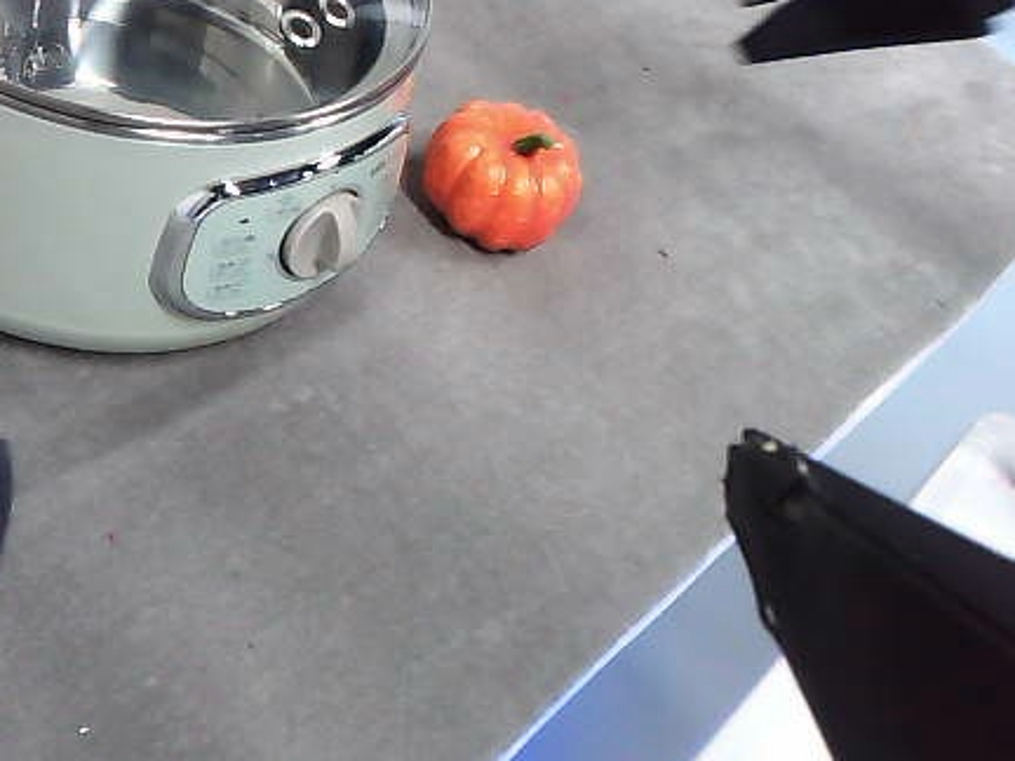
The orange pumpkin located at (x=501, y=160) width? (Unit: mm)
79

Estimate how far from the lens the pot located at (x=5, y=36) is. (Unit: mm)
473

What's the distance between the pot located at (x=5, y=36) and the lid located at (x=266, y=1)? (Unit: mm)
124

